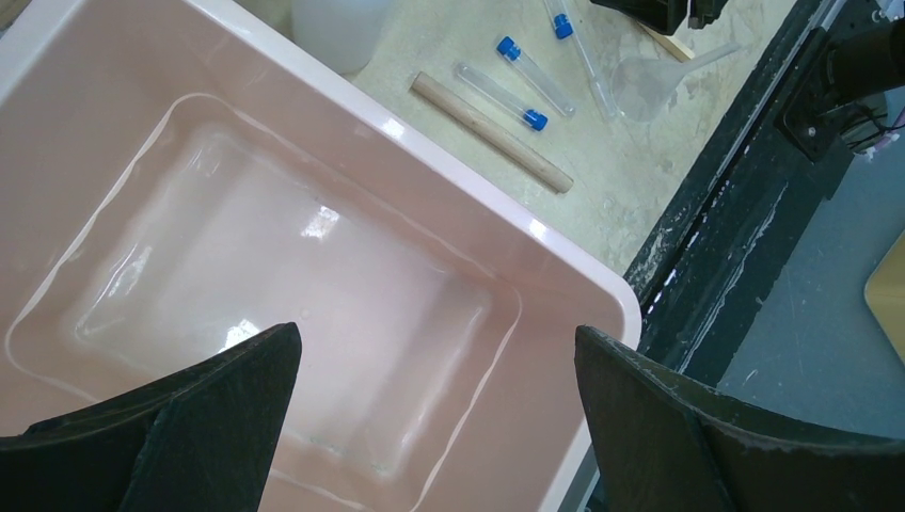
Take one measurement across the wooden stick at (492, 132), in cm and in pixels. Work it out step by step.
Physical span ≈ 15.1 cm
Opposite edges: (416, 79), (570, 188)
Span in the image = √((570 - 416)² + (188 - 79)²) = 189 px
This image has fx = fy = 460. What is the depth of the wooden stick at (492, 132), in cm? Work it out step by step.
Distance from the camera = focal length × physical span / span in the image = 460 × 15.1 / 189 = 36.8 cm
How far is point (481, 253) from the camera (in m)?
0.30
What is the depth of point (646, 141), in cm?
42.1
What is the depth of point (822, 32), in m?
0.49
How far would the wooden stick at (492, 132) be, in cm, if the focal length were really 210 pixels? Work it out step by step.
Distance from the camera = focal length × physical span / span in the image = 210 × 15.1 / 189 = 16.8 cm
